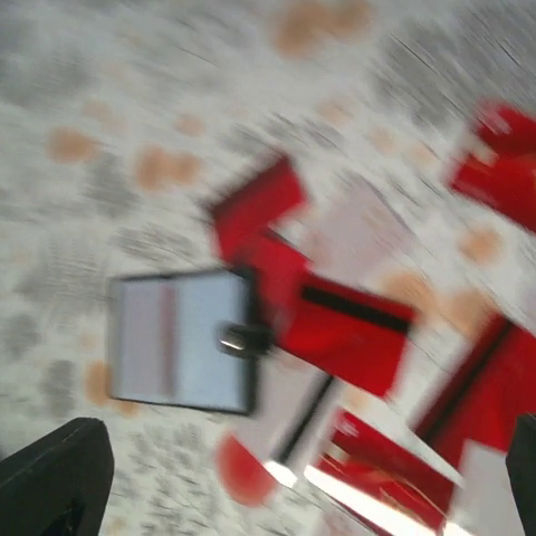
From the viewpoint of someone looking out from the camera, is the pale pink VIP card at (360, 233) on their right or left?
Right
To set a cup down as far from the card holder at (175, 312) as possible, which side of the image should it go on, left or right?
Right
